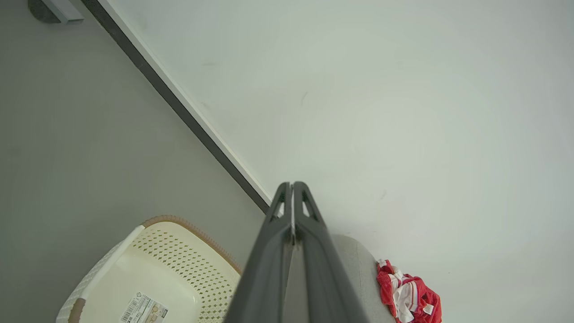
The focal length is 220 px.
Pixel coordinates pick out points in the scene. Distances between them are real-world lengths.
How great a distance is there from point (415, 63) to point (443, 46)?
63mm

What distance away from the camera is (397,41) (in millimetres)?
497

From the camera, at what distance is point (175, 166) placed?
24.13 inches

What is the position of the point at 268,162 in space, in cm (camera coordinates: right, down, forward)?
(-6.2, -2.9, 75.0)

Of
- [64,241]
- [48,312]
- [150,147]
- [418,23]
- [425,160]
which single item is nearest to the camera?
[48,312]

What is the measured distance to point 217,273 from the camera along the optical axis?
48.4 centimetres

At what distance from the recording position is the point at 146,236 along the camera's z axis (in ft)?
1.370

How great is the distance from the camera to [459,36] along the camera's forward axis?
469 millimetres

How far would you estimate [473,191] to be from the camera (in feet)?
2.251

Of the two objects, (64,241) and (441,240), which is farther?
(441,240)

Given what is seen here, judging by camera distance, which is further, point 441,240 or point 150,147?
point 441,240

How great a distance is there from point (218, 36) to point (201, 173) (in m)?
0.387

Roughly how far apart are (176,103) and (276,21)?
37.9cm

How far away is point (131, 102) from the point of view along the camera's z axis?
0.564m

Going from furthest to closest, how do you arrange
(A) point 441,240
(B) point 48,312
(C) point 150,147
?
1. (A) point 441,240
2. (C) point 150,147
3. (B) point 48,312

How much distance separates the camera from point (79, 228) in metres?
0.382

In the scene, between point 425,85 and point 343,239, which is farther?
point 343,239

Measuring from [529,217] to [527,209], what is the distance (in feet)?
0.129

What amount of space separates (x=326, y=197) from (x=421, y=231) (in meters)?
0.391

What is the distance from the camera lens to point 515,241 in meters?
0.769

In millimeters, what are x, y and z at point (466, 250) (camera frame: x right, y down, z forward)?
(706, 311, 836)

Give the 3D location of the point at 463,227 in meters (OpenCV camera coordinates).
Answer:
(0.638, 0.204, 0.774)

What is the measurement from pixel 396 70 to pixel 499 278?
3.388 ft
